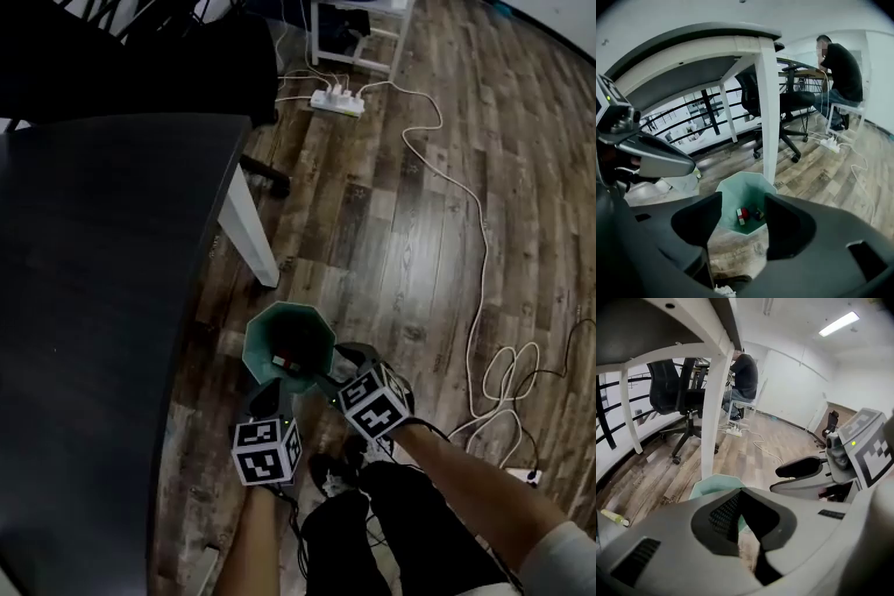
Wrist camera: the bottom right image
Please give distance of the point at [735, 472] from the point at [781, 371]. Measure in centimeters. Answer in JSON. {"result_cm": 315.6}
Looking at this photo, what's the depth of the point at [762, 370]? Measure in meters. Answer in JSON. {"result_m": 2.242}
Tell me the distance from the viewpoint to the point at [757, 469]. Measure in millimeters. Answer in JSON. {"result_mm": 799}
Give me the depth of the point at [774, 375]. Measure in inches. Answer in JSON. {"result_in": 87.0}
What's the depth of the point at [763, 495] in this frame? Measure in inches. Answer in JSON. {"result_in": 3.3}
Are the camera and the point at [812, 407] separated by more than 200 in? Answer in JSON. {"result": false}
